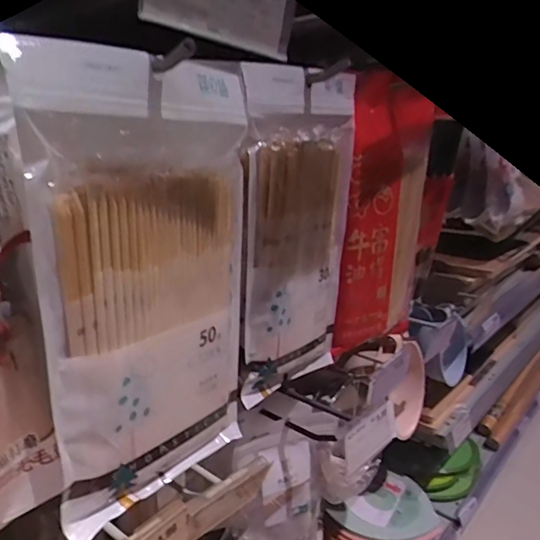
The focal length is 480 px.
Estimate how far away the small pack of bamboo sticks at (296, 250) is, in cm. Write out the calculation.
Opposite edges: (348, 127), (247, 405)
True size ≈ 27.0 cm
Apparent size = √((348 - 247)² + (405 - 127)²) = 296 px
Distance from the camera = focal length · true size / apparent size = 480 · 27.0 / 296 = 43.8 cm
